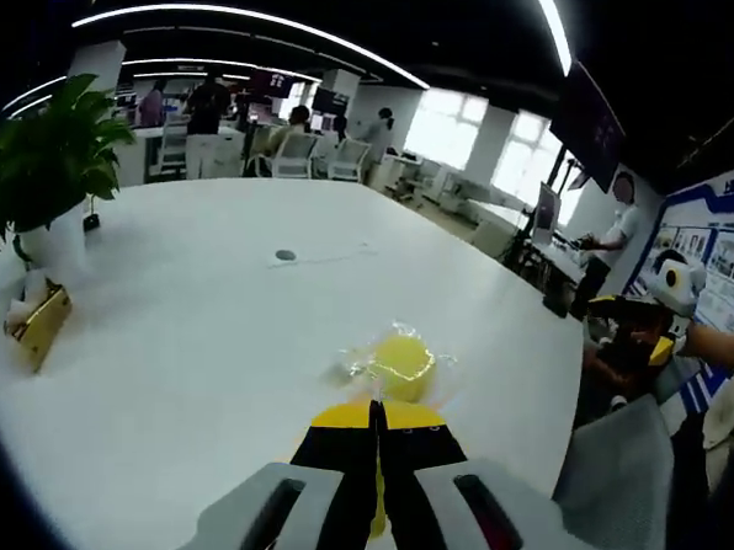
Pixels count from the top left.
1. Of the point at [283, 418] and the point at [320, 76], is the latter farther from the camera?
yes
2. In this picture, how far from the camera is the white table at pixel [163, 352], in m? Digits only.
0.232
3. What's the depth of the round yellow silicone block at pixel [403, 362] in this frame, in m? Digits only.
0.296
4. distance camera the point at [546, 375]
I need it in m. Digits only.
0.388
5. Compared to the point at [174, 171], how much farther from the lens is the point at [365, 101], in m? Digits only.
3.783
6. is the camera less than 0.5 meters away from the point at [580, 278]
no
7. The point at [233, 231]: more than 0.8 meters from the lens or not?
no
